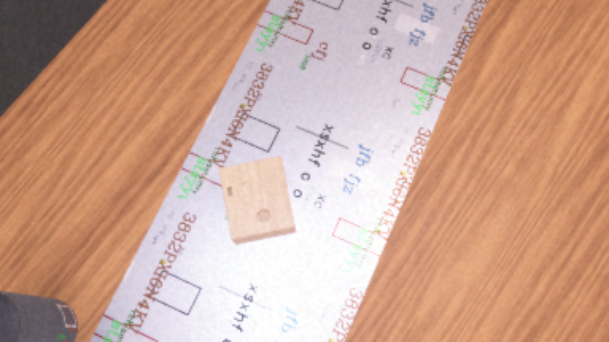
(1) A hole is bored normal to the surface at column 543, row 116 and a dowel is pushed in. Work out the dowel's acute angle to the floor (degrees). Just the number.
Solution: 90
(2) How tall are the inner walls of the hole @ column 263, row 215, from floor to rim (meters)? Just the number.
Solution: 0.007
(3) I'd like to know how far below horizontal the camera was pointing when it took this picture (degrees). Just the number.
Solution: 73
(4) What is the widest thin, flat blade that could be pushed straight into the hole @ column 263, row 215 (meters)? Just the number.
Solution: 0.014
